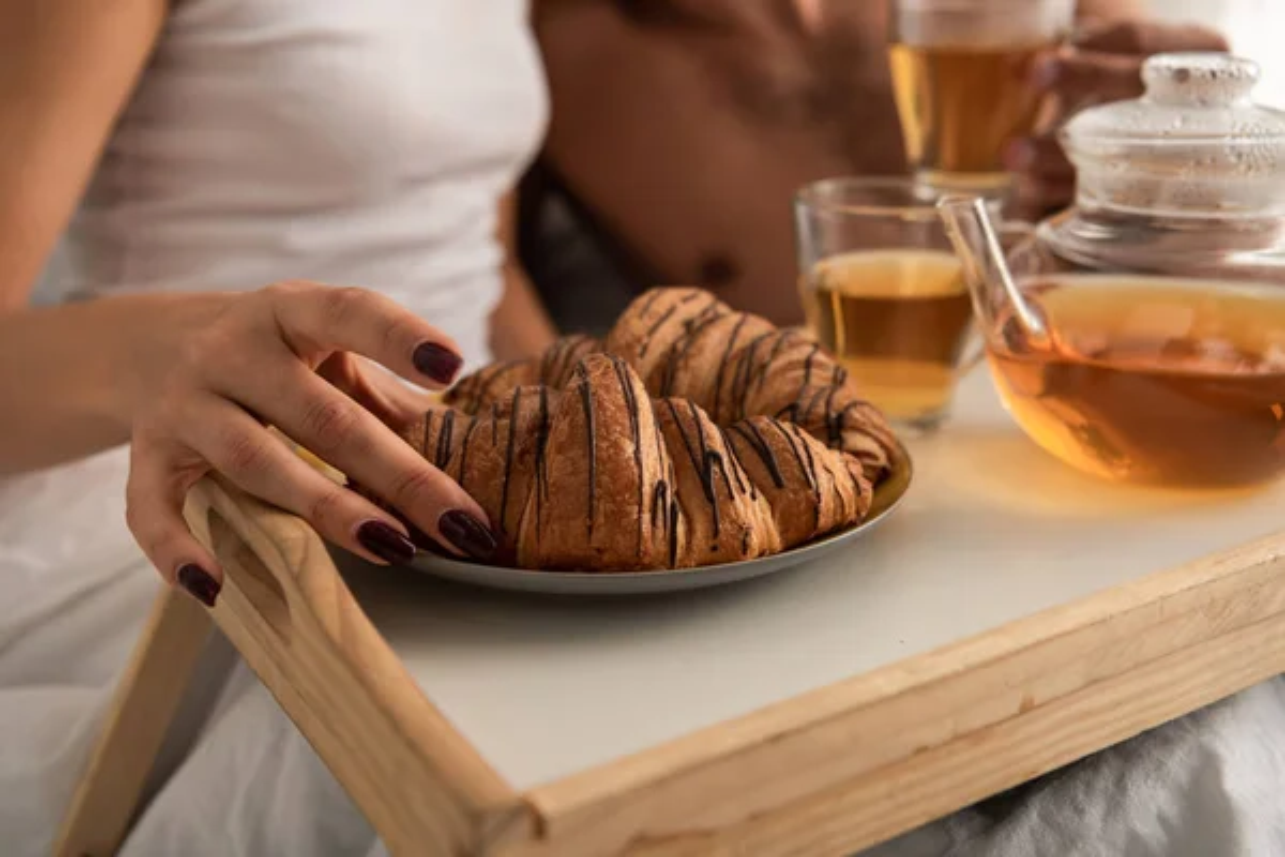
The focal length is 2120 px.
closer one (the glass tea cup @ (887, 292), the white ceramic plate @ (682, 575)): the white ceramic plate
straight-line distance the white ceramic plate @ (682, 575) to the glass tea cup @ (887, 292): 24 centimeters
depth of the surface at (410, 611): 66 centimeters
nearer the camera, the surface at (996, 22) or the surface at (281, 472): the surface at (281, 472)
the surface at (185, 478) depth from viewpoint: 71 centimeters
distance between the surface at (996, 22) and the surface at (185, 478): 46 centimeters
